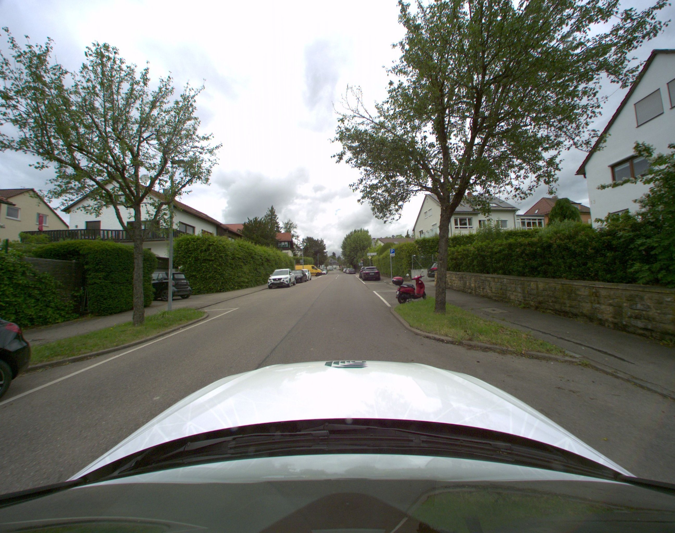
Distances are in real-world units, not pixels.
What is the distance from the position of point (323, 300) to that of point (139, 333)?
6597mm

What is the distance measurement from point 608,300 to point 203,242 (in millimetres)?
20331

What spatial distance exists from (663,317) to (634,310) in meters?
0.45

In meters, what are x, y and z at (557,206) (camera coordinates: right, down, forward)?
(32.81, -8.78, 38.39)

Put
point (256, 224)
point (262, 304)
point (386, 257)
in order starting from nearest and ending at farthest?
point (262, 304) < point (386, 257) < point (256, 224)

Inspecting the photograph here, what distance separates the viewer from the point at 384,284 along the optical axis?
2016 centimetres

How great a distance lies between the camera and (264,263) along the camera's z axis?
25992 mm

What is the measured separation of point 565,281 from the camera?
20.9 feet

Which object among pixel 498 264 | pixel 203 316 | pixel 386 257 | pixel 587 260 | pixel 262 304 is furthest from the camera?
pixel 386 257

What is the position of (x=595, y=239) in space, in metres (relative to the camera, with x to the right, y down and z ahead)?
(5.79, -0.57, 5.78)

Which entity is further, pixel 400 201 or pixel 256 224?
pixel 256 224

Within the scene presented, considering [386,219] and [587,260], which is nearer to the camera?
[587,260]

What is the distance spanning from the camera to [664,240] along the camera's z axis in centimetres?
448

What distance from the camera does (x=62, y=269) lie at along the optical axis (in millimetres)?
10197

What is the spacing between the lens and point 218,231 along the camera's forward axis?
1241 inches

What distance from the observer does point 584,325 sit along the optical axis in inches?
221

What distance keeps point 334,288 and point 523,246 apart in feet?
38.1

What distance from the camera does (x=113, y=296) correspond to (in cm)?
947

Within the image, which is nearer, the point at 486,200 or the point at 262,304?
the point at 486,200

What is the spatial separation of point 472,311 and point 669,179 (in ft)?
15.5

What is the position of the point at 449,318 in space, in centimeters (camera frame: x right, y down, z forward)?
(275, 134, 645)

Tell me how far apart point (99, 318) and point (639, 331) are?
14.7 m

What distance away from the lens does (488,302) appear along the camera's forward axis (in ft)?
30.0
